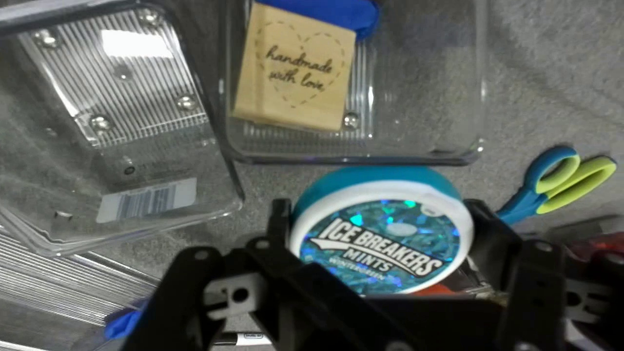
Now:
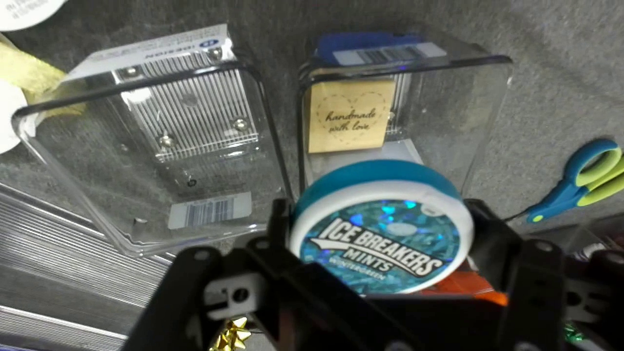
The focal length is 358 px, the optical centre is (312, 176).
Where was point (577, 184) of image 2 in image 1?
[537, 191]
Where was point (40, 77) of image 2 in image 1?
out of view
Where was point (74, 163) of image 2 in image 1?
out of view
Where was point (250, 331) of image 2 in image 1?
hidden
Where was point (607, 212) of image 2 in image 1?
[564, 221]
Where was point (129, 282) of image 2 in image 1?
[54, 287]
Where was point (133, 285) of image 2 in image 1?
[59, 291]
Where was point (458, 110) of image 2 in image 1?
[422, 107]
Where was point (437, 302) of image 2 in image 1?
on the gripper
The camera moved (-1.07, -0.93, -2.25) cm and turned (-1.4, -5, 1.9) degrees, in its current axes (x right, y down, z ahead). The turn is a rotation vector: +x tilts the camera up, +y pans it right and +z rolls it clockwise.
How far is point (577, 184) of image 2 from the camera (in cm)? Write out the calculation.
Same point in image 1: (537, 191)
Lens distortion: small
Corrected for the turn = (537, 191) rotated by (1.4, 5, -1.9) degrees = (583, 174)
Shift in y = 174 - 184 = -10 px
Pixels from centre = 174 - 176 = -2 px
Depth = (focal length · move down - pixels from centre · move ahead) / shift = (358 · (-0.93) - (-2) · (-2.25)) / (-10) = (-332.94 - 4.5) / (-10) = -337.44 / (-10) = 33.7 cm
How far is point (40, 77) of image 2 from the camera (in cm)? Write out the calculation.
Same point in image 1: out of view, so can't triangulate
Depth ≈ 20.4 cm
